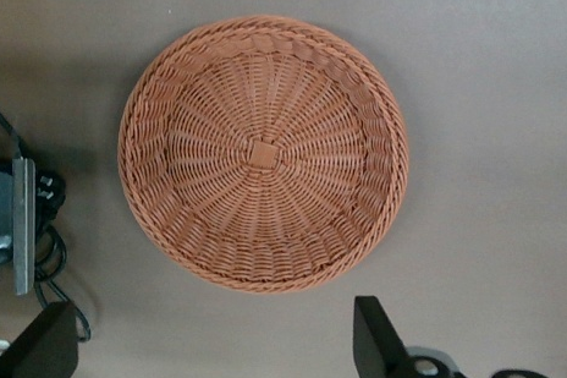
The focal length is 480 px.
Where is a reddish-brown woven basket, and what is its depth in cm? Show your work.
Pixel: (263, 151)
Endpoints: (119, 154), (407, 154)
Size in the image = 407 − 119 = 288 px
Physical size ≈ 28.8 cm
Distance from the camera = focal length × physical size ÷ size in the image = 480 × 28.8 ÷ 288 = 48.0 cm
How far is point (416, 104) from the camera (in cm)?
51.0
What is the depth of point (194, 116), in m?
0.51
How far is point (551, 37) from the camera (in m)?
0.49
